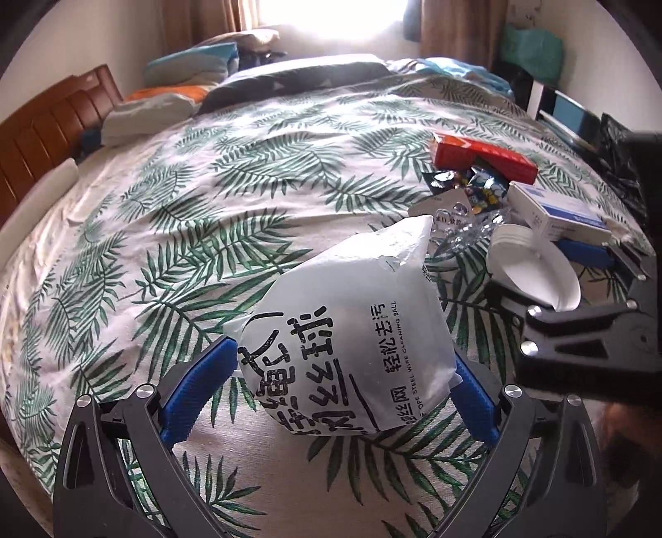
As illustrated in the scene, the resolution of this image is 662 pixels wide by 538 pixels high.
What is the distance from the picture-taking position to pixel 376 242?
9.5cm

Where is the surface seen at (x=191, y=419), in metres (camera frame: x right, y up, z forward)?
(-0.050, -0.055, 0.072)

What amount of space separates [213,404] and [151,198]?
1.003ft

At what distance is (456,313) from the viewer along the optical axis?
145 mm

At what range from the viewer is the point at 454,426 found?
4.01 inches

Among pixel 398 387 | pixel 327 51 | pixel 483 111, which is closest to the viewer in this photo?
pixel 398 387

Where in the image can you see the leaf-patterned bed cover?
(207, 232)

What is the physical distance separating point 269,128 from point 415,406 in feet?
1.55

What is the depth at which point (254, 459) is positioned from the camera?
0.323ft

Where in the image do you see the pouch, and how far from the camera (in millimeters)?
(348, 344), 78 millimeters

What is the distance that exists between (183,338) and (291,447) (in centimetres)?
10.0

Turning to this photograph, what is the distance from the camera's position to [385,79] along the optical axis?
1.779ft

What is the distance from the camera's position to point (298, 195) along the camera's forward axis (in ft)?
0.78

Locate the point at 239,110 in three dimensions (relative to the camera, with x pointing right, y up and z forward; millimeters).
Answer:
(-243, 435, 567)

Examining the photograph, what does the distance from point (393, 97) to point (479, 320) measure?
548 mm

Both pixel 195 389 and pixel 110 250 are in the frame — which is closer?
pixel 195 389

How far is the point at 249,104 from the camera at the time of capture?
1.953ft

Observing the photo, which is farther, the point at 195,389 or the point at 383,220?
the point at 383,220

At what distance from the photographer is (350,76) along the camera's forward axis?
586mm
